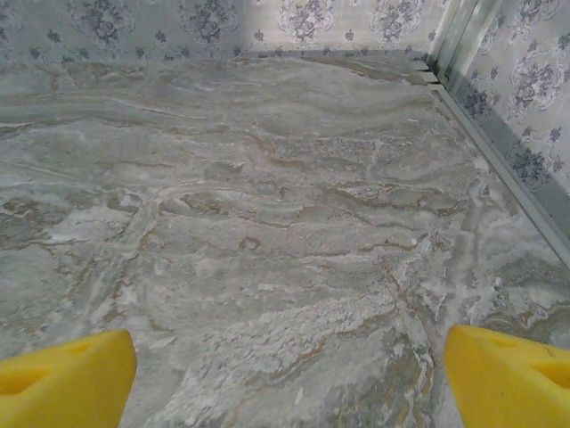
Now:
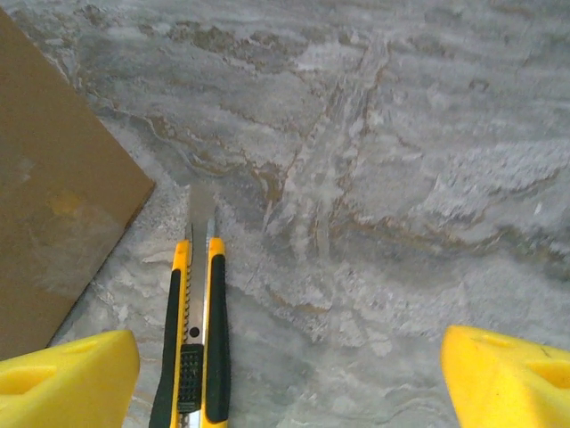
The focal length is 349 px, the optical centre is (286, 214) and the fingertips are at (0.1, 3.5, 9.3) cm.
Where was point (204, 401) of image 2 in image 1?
out of view
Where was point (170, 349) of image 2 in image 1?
out of view
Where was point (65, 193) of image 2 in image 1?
out of view
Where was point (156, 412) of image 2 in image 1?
out of view
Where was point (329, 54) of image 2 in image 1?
[92, 221]
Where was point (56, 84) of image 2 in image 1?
out of view
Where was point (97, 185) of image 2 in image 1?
out of view
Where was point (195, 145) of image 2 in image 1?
out of view
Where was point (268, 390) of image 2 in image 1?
out of view
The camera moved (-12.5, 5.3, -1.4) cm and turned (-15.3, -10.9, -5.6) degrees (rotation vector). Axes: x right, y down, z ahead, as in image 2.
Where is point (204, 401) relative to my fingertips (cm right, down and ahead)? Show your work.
In image 1: out of view, so can't triangulate
Estimated depth ≈ 17.4 cm
Right of the camera = (x - centre x) * depth / focal length = (204 - 286) * 17.4 / 349 = -4.1 cm
Down from the camera = (y - centre y) * depth / focal length = (401 - 214) * 17.4 / 349 = 9.3 cm
Offset = (right, down, depth) - fingertips = (-4.1, 9.3, 17.4) - (0.1, 3.5, 9.3) = (-4.2, 5.8, 8.1) cm
If I closed now, would that point be between the fingertips? no
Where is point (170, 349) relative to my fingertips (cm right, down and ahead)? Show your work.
In image 1: out of view, so can't triangulate
Estimated depth ≈ 18.2 cm
Right of the camera = (x - centre x) * depth / focal length = (170 - 286) * 18.2 / 349 = -6.0 cm
Down from the camera = (y - centre y) * depth / focal length = (349 - 214) * 18.2 / 349 = 7.0 cm
Offset = (right, down, depth) - fingertips = (-6.0, 7.0, 18.2) - (0.1, 3.5, 9.3) = (-6.1, 3.5, 8.9) cm
If I closed now, would that point be between the fingertips? no
